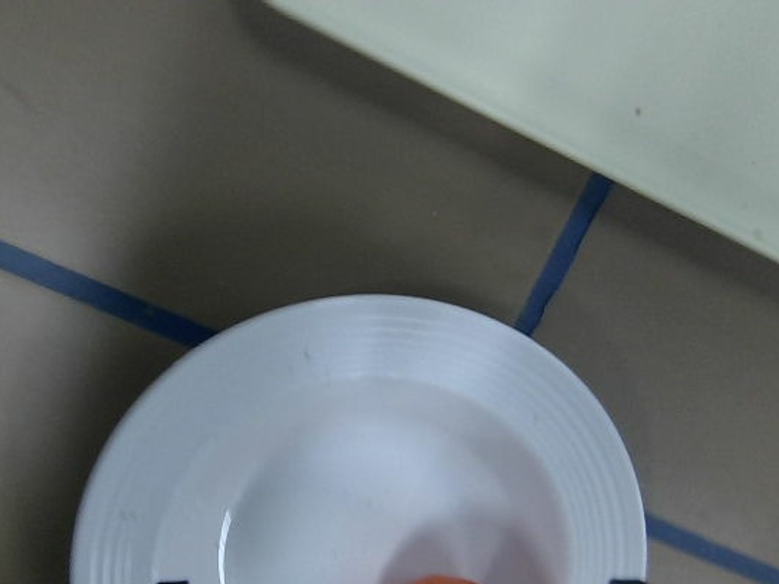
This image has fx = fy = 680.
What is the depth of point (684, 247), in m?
0.277
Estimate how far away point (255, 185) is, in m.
0.255
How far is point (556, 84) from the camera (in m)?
0.255
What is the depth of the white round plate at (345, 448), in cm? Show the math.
True size ≈ 20.8 cm
Edges: (84, 499), (638, 499)
Apparent size = 638 − 84 = 554 px
Distance from the camera = focal length × true size / apparent size = 680 × 20.8 / 554 = 25.5 cm
